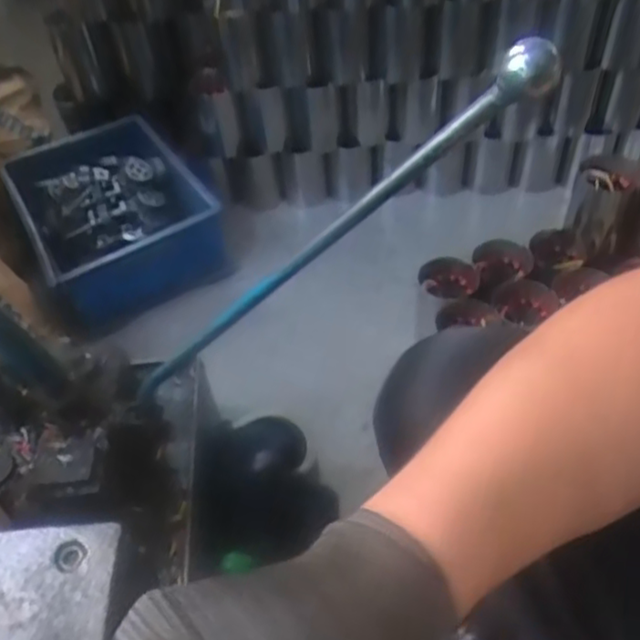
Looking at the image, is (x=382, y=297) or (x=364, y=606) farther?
(x=382, y=297)

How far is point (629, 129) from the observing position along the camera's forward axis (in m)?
1.198

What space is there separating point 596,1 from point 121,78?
841 mm

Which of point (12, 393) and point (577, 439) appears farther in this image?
point (12, 393)

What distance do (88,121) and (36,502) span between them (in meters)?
0.973

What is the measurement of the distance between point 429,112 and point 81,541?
95.4 centimetres

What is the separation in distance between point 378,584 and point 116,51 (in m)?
1.216

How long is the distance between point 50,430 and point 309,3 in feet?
2.425

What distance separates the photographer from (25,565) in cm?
41.5

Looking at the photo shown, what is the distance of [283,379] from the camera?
98.2 cm

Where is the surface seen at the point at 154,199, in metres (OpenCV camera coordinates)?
(-0.298, -0.217, 1.190)

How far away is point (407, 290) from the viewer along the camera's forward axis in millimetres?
1108

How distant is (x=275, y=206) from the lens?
128.6 centimetres

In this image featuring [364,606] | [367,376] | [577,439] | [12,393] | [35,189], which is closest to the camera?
[364,606]

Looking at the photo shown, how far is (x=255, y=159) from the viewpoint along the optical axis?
1.201m

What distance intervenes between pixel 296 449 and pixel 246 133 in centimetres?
64.7

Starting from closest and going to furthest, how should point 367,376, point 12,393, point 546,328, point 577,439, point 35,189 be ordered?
point 577,439, point 546,328, point 12,393, point 367,376, point 35,189

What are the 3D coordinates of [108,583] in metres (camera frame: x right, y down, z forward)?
(-0.129, 0.160, 0.404)

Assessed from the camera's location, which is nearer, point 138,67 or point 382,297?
point 382,297

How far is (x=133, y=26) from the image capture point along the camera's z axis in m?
1.187

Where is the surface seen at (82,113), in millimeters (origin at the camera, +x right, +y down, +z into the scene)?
(-469, -408, 1308)

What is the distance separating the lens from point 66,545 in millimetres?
423

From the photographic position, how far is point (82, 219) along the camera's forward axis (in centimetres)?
112.8
